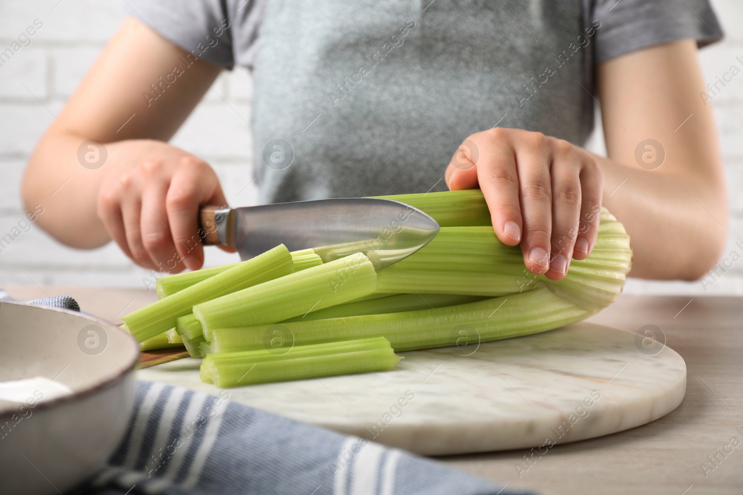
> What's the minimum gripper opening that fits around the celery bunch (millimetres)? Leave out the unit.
95
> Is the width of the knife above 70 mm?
no
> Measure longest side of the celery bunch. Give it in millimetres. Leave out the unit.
283
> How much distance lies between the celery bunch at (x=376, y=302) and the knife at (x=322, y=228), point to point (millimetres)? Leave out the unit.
54
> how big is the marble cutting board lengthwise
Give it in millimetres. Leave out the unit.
267
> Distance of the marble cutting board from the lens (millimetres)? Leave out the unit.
456
